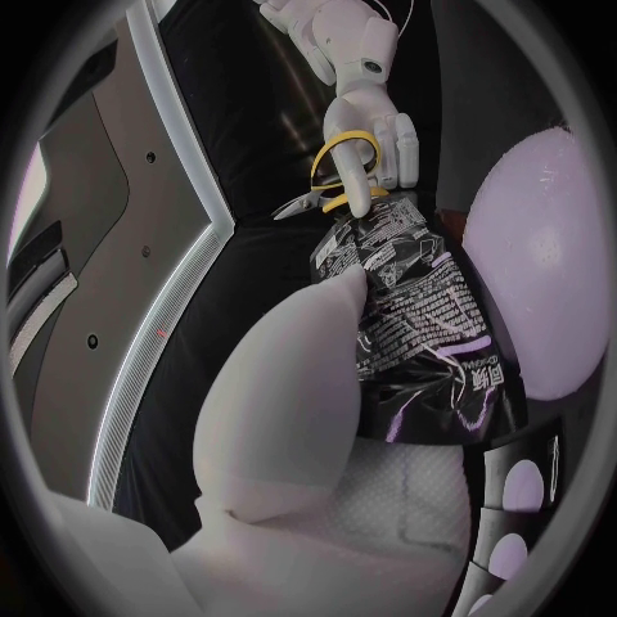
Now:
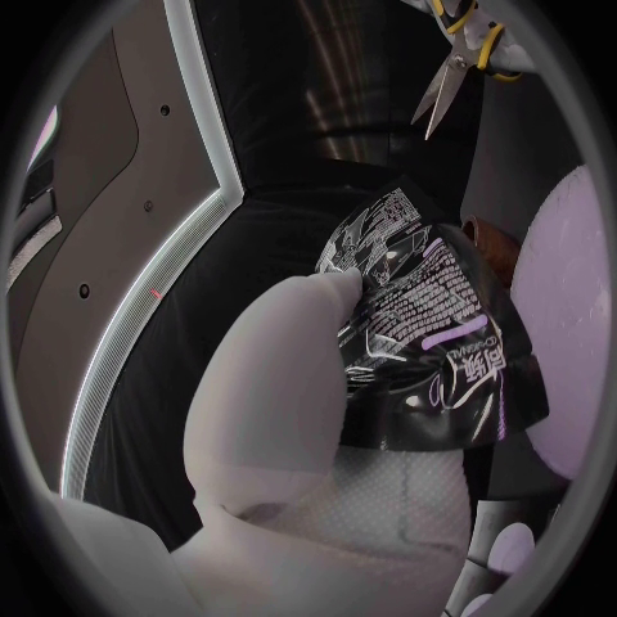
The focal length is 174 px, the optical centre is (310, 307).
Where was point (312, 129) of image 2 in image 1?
[293, 151]
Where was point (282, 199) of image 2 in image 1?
[272, 223]
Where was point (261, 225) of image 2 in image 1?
[255, 251]
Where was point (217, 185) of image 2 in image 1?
[209, 221]
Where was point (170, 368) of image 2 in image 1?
[185, 402]
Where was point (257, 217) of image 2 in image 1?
[251, 245]
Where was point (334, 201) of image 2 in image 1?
[321, 215]
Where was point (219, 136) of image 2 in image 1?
[205, 174]
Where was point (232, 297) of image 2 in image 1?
[236, 324]
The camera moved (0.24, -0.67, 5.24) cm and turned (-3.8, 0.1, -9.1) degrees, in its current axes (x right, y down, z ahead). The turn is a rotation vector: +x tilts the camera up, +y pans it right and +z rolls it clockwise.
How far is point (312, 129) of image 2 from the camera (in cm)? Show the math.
In image 1: (293, 151)
Lens distortion: too large to triangulate
Estimated depth ≈ 94.8 cm
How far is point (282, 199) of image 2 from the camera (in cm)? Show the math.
In image 1: (272, 223)
Lens distortion: too large to triangulate
Estimated depth ≈ 131.8 cm
